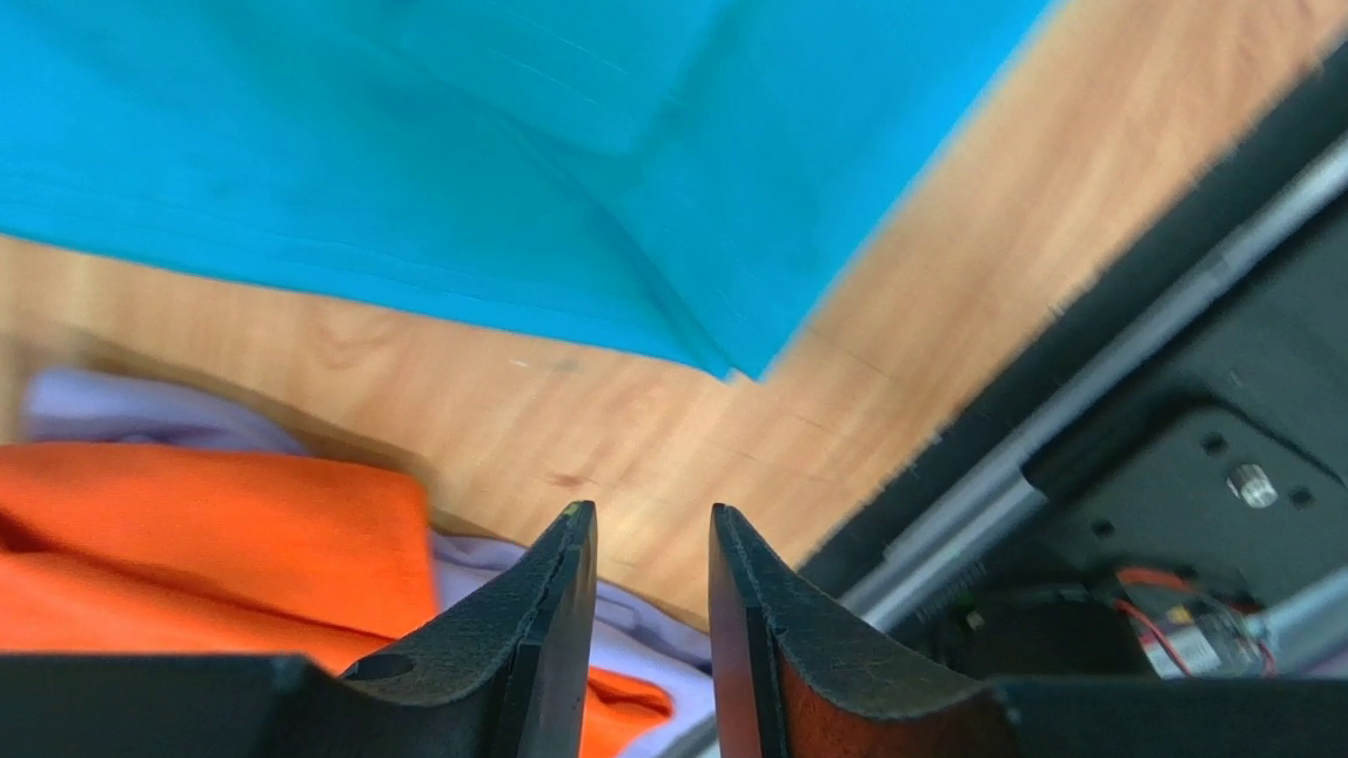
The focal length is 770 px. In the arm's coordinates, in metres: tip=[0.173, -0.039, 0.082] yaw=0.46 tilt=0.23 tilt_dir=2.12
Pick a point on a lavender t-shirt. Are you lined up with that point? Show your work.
Lavender t-shirt: at (141, 401)
Spot straight below the gripper: (662, 327)
Gap right in the picture ≈ -0.148 m
Gap up in the picture ≈ -0.018 m
Picture right, in the arm's axes = (cos(yaw), sin(yaw)) = (cos(0.46), sin(0.46)) = (0.896, 0.444)
Picture up, in the arm's axes = (-sin(yaw), cos(yaw)) = (-0.444, 0.896)
Move = gap right × picture right + gap up × picture up = -0.148 × (0.896, 0.444) + (-0.018) × (-0.444, 0.896) = (-0.125, -0.082) m
Goal = tip + move = (0.173, -0.039) + (-0.125, -0.082) = (0.048, -0.121) m
Distance to move = √((-0.125)² + (-0.082)²) = 0.149 m
Lined up (within 0.02 m)? 0.149 ≥ 0.02, so no
